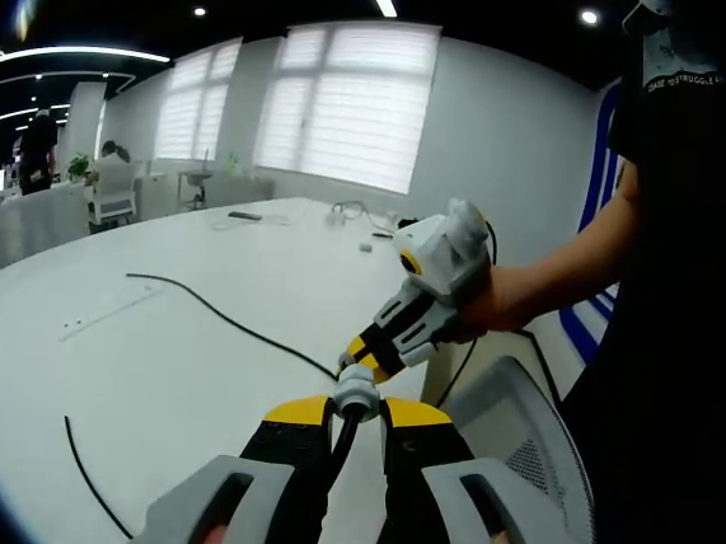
- For this image, determine the depth of the white wall at <516, 135>.
A. 1.83 m
B. 1.05 m
- A. 1.83 m
- Looking at this photo, is the point at <572, 347> or the point at <532, 328> farther from where the picture was taken?
A. the point at <572, 347>
B. the point at <532, 328>
- B. the point at <532, 328>
- Let me know the depth of the point at <239, 200>.
A. 0.81 m
B. 3.60 m
C. 1.71 m
- C. 1.71 m
- What is the distance between the white wall at <516, 135> and the point at <407, 336>, measured point to point?
A. 2.40 m
B. 3.68 m
C. 1.56 m
- A. 2.40 m
- distance camera the point at <445, 221>
A. 0.22 m
B. 0.35 m
- A. 0.22 m
